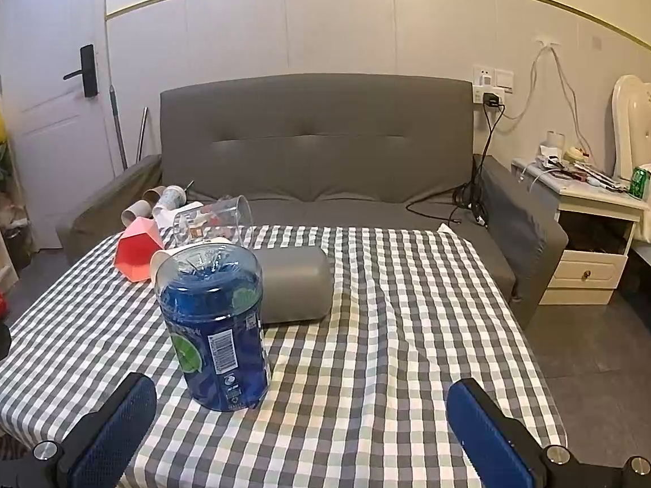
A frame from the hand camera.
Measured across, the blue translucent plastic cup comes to 2.4 inches.
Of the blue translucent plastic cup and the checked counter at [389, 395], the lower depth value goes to the blue translucent plastic cup.
